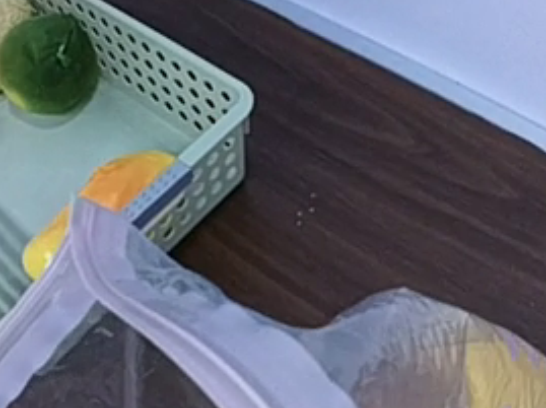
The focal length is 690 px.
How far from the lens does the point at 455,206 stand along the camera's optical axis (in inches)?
17.89

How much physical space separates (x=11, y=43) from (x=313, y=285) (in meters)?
0.273

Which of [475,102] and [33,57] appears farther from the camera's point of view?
[475,102]

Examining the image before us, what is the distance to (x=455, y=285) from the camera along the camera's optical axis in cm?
42.0

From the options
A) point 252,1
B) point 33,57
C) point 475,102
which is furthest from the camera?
point 252,1

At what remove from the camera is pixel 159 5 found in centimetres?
58.3

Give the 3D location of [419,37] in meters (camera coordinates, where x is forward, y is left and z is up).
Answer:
(0.530, -0.115, 0.133)

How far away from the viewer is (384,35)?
551 millimetres

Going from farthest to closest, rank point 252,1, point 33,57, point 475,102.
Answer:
point 252,1, point 475,102, point 33,57

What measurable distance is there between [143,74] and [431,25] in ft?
0.729

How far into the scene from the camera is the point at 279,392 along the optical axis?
7.0cm

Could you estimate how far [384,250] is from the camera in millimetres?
436

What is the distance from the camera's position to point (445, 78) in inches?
20.90

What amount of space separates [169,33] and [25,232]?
210mm

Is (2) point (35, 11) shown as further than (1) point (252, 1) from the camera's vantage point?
No

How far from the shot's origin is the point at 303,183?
1.538 ft

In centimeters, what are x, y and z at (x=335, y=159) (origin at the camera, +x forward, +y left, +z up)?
(48.1, -4.4, 3.1)

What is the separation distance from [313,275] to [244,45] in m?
0.215

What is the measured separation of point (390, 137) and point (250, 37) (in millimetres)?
150

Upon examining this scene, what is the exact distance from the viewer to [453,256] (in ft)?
1.417

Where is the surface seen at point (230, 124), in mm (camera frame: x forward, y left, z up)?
(393, 24, 45)

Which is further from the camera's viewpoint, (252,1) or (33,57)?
(252,1)

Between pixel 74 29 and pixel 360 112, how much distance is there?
221 millimetres
